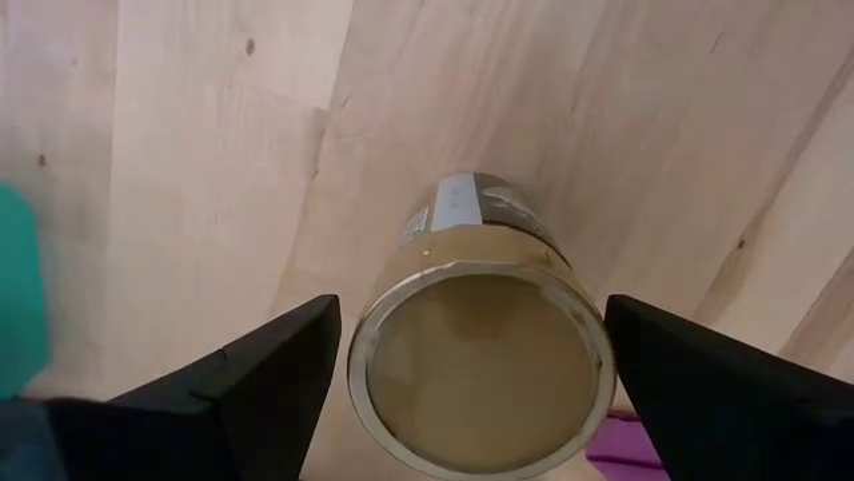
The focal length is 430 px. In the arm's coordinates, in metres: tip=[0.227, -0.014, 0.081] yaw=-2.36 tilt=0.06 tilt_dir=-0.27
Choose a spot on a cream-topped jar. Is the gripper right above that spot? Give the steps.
Cream-topped jar: at (482, 350)
Going straight down, the gripper lands at: (470, 319)
Offset right in the picture ≈ 0.001 m
Offset up in the picture ≈ 0.003 m
Picture right, in the arm's axes = (cos(yaw), sin(yaw)) = (cos(-2.36), sin(-2.36)) = (-0.710, -0.704)
Picture up, in the arm's axes = (-sin(yaw), cos(yaw)) = (0.704, -0.710)
Move = offset right × picture right + offset up × picture up = 0.001 × (-0.710, -0.704) + 0.003 × (0.704, -0.710) = (0.001, -0.003) m
Goal = tip + move = (0.227, -0.014) + (0.001, -0.003) = (0.228, -0.017) m
Length of the move = √(0.001² + (-0.003)²) = 0.003 m
Lined up (within 0.02 m)? 0.003 < 0.02, so yes
